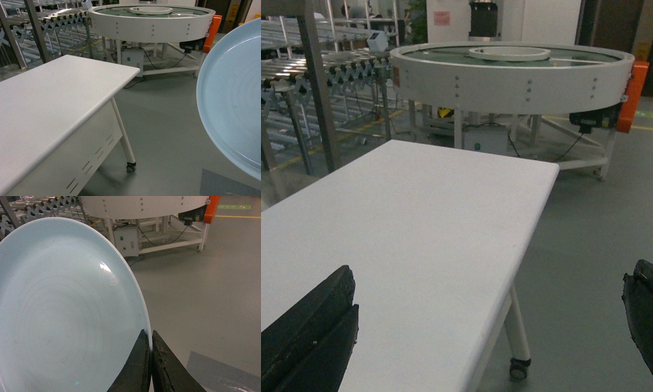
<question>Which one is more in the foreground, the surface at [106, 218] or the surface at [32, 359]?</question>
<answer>It looks like the surface at [32, 359] is nearer.</answer>
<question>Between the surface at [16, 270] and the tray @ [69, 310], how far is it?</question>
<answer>6.5 centimeters</answer>
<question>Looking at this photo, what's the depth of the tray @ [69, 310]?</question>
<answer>The camera is 13.1 centimeters from the tray @ [69, 310].</answer>
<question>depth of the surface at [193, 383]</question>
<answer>Close to 6.2 centimeters.</answer>
